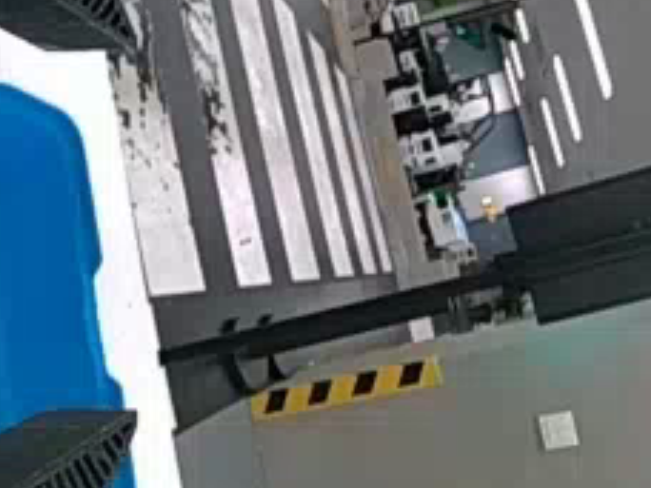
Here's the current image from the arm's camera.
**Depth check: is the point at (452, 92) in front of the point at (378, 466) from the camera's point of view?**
nope

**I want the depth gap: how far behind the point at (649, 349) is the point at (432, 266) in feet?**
roughly 17.7 feet

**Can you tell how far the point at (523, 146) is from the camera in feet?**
roughly 31.4 feet

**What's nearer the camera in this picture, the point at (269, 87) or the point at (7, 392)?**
the point at (7, 392)

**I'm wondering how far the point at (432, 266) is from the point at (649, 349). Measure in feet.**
roughly 17.7 feet

